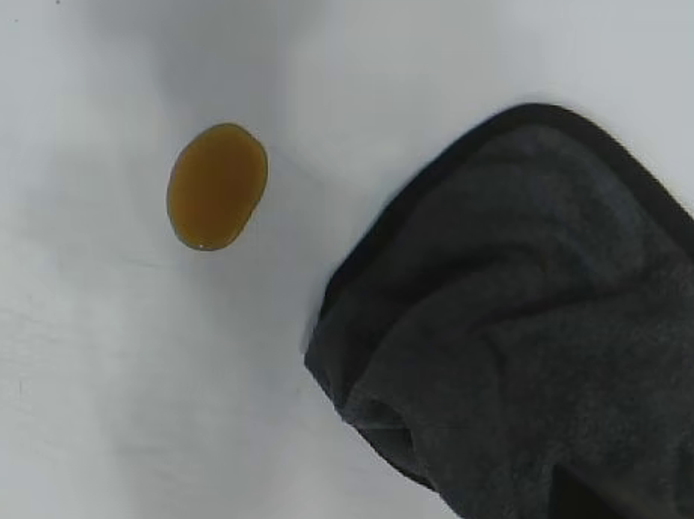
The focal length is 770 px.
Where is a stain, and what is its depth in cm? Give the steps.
Location: (220, 172)
Opposite edges: (184, 241), (246, 129)
Size in the image = sqrt((246 - 184)**2 + (241 - 129)**2) = 128 px
Physical size ~ 5.3 cm
Distance from the camera = focal length * physical size / size in the image = 770 * 5.3 / 128 = 31.9 cm
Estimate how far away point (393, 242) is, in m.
0.288
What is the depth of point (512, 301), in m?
0.267
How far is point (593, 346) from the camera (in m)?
0.256
